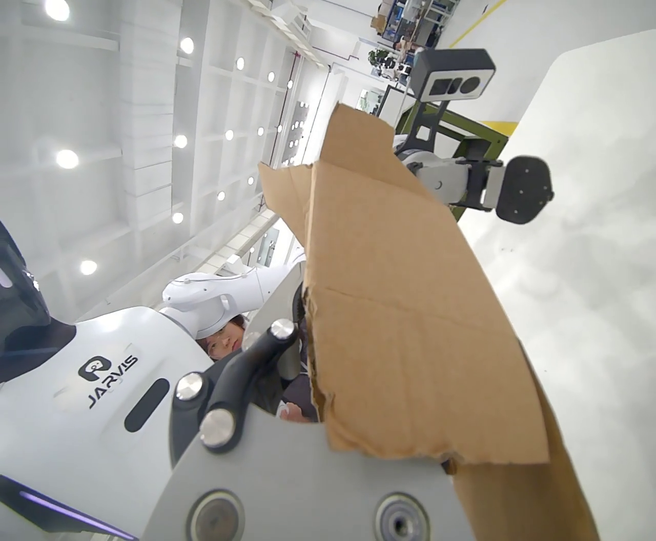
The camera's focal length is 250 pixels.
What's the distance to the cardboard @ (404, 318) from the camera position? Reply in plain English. I'd estimate 0.07 m.
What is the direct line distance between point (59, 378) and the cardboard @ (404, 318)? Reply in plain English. Looks like 0.41 m.
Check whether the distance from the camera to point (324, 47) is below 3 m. No.
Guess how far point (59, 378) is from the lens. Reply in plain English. That's 0.27 m.
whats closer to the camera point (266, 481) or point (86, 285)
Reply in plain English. Closer: point (266, 481)
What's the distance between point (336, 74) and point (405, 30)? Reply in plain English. That's roughly 2.19 m.
